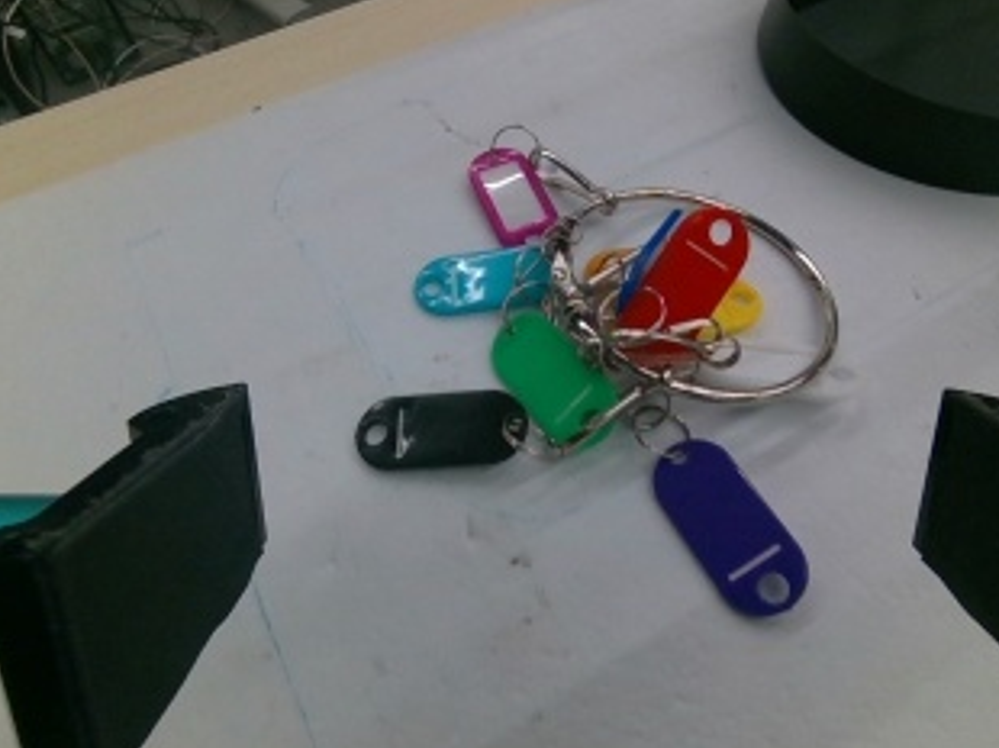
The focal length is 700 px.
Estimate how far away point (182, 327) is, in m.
0.223
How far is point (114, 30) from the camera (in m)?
1.335
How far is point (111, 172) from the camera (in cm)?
26.4
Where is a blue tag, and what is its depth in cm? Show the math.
Location: (733, 533)
Edges: (674, 450), (787, 608)
Size in pixels = √((787 − 674)² + (608 − 450)²) = 194 px
Real size ≈ 4.7 cm
Depth = focal length × real size / size in pixels = 700 × 4.7 / 194 = 17.0 cm
